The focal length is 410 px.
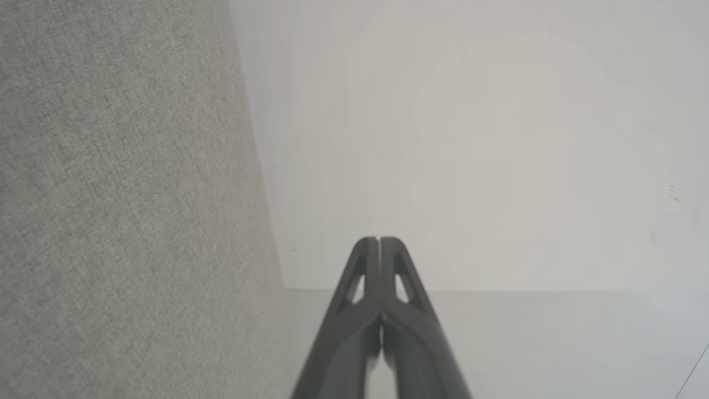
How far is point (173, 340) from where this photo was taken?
24.5 cm

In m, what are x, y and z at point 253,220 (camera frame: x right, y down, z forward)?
(-0.092, 0.019, 0.381)

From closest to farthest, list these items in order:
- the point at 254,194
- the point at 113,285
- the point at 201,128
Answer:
the point at 113,285
the point at 201,128
the point at 254,194

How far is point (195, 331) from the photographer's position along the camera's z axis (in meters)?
0.272

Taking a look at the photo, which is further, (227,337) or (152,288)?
(227,337)

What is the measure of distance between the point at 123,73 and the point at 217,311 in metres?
0.177

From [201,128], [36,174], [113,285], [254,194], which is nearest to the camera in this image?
[36,174]

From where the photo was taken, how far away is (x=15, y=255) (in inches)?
5.77

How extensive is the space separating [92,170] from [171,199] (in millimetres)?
62

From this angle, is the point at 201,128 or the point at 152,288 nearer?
the point at 152,288

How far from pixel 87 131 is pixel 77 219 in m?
0.037

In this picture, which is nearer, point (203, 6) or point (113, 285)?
point (113, 285)

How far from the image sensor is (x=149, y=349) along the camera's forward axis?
0.735ft

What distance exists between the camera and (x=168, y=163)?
0.776 feet

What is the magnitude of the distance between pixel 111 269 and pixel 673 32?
0.589m

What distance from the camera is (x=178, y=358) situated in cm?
25.2

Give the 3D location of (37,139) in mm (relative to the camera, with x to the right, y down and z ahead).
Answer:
(-116, -22, 153)

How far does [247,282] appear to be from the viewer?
0.362 m

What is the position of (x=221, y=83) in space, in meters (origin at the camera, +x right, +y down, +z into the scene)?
(-0.101, -0.089, 0.313)

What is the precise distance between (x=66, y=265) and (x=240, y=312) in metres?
0.191

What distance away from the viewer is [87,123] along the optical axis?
17.6cm

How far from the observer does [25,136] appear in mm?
148

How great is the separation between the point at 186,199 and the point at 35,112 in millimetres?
111
